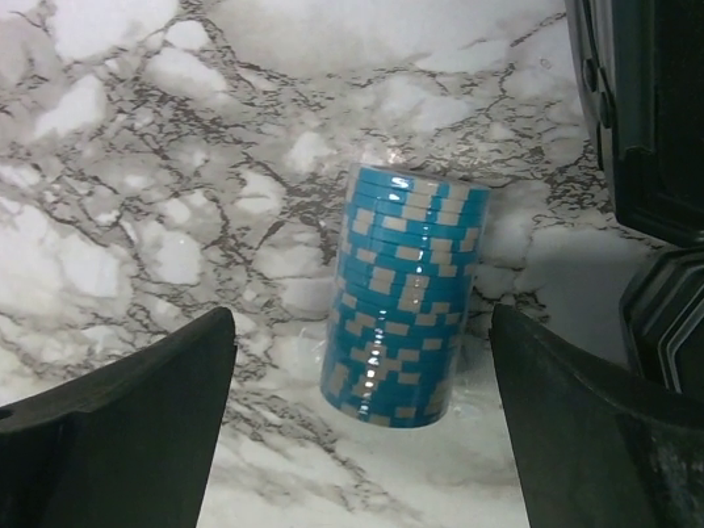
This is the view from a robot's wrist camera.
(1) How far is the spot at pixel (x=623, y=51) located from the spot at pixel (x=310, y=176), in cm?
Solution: About 12 centimetres.
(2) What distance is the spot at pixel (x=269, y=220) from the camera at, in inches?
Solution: About 7 inches.
